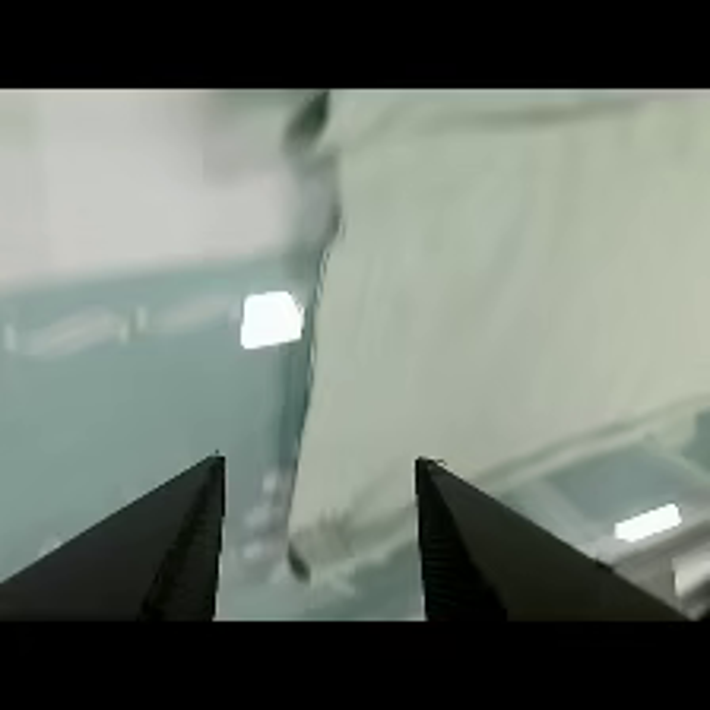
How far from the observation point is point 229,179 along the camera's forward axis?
208 millimetres

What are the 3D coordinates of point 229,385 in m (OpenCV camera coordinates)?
(-0.033, 0.006, 0.251)

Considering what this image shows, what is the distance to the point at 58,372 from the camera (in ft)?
0.707

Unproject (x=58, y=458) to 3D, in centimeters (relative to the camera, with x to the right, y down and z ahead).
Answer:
(-8.3, 2.8, 23.3)

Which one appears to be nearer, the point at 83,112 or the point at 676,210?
the point at 83,112

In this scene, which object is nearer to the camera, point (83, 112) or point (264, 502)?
point (83, 112)

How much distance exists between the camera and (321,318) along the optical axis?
254 mm

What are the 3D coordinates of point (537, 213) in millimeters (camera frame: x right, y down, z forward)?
(75, -56, 279)

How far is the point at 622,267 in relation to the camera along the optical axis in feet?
1.069

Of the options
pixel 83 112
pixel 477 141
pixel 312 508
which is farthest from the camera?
pixel 312 508

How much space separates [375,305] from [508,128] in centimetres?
7.3

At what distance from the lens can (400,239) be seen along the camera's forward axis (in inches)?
9.92

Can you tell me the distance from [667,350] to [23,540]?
313mm

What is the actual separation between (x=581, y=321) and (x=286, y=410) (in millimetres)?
144

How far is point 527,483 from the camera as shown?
0.398 meters

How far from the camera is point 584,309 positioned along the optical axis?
329mm

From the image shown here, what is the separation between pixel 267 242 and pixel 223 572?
147 mm

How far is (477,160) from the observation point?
0.818ft

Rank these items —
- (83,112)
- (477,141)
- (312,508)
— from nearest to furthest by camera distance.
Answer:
(83,112) < (477,141) < (312,508)

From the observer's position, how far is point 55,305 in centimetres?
20.3

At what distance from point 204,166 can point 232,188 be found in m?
0.011

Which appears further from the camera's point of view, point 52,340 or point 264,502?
point 264,502

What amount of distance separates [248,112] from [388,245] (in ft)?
0.230
